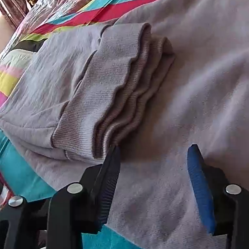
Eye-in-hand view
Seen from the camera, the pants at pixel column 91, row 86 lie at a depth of eighteen centimetres.
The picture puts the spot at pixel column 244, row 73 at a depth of thirteen centimetres.
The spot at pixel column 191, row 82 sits sixteen centimetres from the camera.
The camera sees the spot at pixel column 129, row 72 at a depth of seventeen centimetres.
